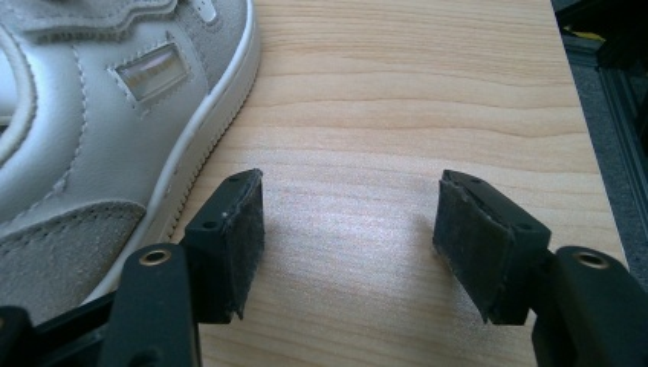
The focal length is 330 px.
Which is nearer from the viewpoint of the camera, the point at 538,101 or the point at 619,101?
the point at 538,101

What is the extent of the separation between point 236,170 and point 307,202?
2.9 cm

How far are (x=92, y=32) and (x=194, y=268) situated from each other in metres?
0.064

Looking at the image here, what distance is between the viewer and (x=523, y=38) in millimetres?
156

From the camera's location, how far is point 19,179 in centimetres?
6.8

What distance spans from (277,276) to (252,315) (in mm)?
13

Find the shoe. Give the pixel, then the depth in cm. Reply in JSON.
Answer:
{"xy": [92, 115], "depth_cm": 7.9}

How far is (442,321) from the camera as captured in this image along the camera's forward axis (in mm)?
97

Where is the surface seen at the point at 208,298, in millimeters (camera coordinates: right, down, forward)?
(-24, 24, 68)

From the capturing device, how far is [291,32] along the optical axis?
15.7 centimetres

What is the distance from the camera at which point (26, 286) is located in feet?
0.238

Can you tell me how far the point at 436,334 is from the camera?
96mm

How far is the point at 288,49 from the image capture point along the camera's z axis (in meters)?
0.151

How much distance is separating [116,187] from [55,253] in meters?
0.020

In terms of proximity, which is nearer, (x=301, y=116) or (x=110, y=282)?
(x=110, y=282)

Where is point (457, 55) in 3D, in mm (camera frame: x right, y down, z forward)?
(61, -58, 151)

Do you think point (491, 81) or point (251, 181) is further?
point (491, 81)

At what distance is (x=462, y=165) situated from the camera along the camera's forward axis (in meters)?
0.122
